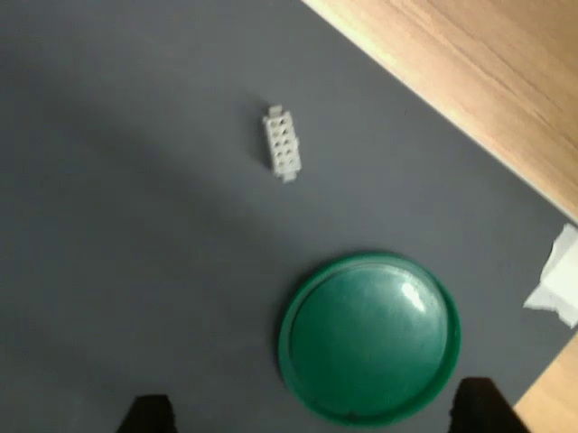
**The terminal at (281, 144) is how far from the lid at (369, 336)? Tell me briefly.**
Best guess: 105mm.

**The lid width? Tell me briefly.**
About 88mm, judging by the image.

